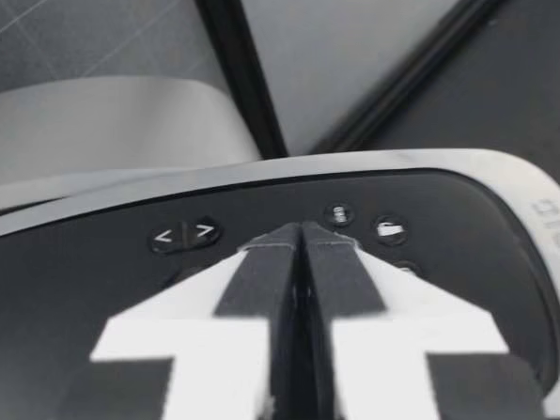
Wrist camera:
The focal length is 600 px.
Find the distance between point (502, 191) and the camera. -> 18.3 cm
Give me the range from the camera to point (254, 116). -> 40.3 cm
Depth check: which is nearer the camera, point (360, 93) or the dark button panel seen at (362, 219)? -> the dark button panel seen at (362, 219)
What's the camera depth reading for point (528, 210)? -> 18.0 cm
